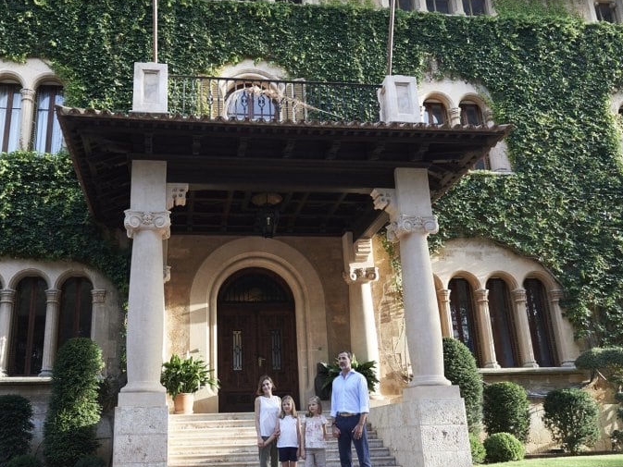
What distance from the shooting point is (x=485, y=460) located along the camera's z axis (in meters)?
13.2

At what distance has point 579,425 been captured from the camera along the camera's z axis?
47.5 ft

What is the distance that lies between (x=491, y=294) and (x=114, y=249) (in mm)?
10193

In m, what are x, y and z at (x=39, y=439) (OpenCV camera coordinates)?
(-6.12, 4.65, 13.23)

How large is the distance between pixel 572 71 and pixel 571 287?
23.0ft

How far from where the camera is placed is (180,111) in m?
16.1

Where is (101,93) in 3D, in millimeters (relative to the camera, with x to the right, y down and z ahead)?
(-5737, -3820, 16172)

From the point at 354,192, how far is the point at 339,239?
4004 millimetres

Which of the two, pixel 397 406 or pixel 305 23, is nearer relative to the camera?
pixel 397 406

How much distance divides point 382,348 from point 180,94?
8.69 meters

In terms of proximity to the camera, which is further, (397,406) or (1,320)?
(1,320)

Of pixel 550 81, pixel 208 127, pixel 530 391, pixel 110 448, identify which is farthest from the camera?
pixel 550 81

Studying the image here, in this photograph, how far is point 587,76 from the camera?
19540 millimetres

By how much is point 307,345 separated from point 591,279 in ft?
26.5

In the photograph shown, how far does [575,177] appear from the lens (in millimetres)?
18287

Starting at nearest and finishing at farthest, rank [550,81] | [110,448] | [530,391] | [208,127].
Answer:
[208,127] < [110,448] < [530,391] < [550,81]

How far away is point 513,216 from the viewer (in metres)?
17.4

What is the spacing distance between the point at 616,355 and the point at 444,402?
7334 millimetres

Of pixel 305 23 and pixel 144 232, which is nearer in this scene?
pixel 144 232

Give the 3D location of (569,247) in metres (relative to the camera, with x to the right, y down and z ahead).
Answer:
(7.11, 0.38, 17.47)

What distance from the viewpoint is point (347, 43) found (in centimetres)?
1826

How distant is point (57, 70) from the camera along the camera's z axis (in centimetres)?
1630

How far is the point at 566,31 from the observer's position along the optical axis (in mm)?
19839
